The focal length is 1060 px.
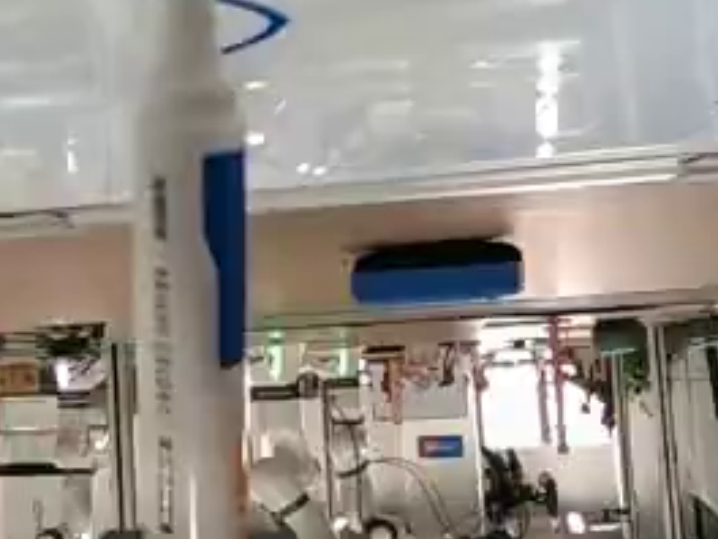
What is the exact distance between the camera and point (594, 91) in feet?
0.799

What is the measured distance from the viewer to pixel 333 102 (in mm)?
239

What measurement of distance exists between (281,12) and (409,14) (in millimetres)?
23

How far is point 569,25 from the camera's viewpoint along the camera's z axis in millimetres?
194

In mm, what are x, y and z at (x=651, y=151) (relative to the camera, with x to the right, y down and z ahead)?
(85, -35, 317)

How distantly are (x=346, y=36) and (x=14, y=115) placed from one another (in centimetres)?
8.5

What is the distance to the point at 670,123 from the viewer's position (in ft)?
0.923

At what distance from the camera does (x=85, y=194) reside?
330mm

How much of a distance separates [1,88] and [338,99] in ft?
0.242

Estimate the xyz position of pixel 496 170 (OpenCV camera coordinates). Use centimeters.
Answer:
(4.1, -3.1, 32.9)

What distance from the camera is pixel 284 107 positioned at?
237 millimetres

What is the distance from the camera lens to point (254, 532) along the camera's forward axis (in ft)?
0.474

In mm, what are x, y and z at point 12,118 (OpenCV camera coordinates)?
(-79, -34, 233)

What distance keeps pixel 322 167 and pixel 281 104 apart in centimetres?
7.5

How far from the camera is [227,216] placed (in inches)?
5.22

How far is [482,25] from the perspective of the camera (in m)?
0.190
